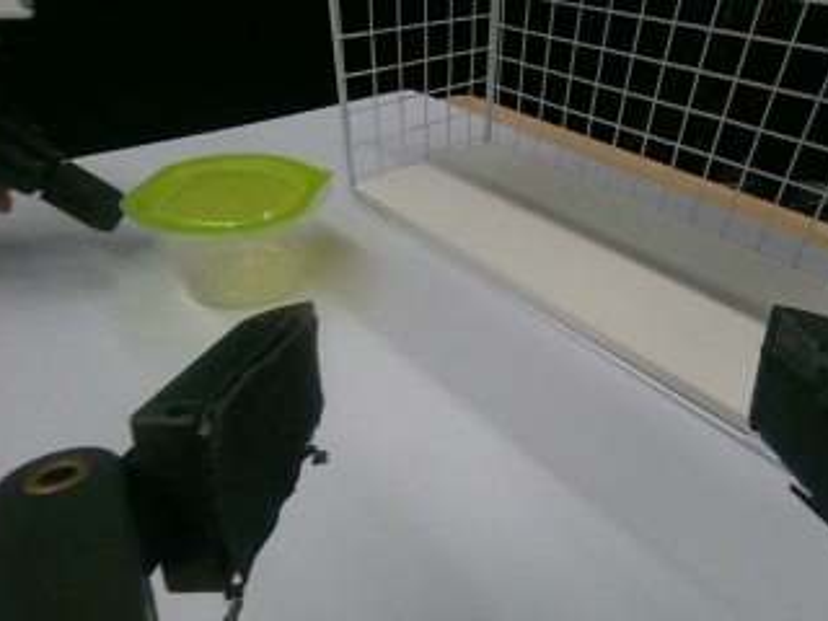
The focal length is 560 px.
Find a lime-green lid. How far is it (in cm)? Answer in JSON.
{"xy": [239, 192], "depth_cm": 32.4}
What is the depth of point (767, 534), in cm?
23.3
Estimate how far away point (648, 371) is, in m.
0.299
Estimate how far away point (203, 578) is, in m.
0.069
